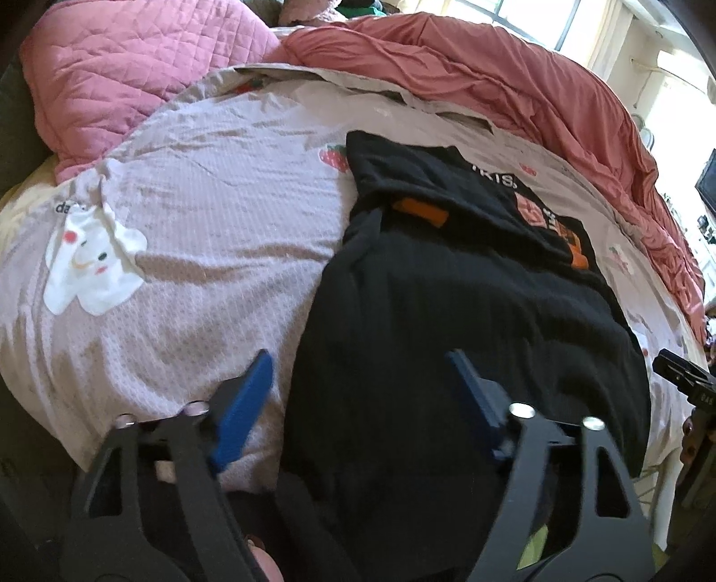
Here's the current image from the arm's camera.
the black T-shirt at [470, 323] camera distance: 168 millimeters
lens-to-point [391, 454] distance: 110 millimeters
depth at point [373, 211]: 213 millimeters
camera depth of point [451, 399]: 136 millimeters
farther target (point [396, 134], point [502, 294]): point [396, 134]
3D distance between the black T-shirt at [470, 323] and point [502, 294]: 42 millimeters
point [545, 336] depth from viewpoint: 178 millimeters
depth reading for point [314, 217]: 215 millimeters
